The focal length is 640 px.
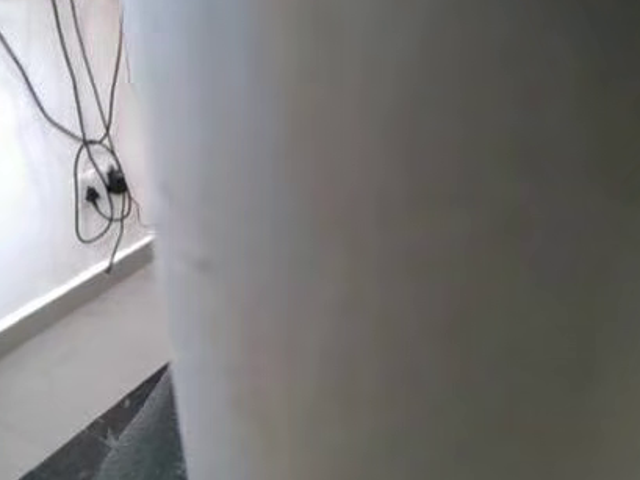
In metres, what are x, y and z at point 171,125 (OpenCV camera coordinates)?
(-0.012, -0.009, 0.050)

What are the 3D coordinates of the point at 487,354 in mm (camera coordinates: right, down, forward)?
(13, 9, 50)

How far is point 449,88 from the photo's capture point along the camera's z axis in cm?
4.3

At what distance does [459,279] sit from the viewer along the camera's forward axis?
0.048 meters

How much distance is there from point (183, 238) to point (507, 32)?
1.18 inches

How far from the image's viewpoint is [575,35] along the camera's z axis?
41 millimetres

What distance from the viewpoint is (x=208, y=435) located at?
0.060 m

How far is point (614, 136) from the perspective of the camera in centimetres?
4.3

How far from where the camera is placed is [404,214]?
0.152 feet

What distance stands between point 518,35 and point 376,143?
0.46 inches

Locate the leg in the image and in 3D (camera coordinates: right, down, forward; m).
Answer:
(476,241), at (0.011, 0.000, 0.046)

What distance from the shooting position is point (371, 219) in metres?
0.047

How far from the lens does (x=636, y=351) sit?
0.162 ft

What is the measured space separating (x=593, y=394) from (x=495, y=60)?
0.092 ft
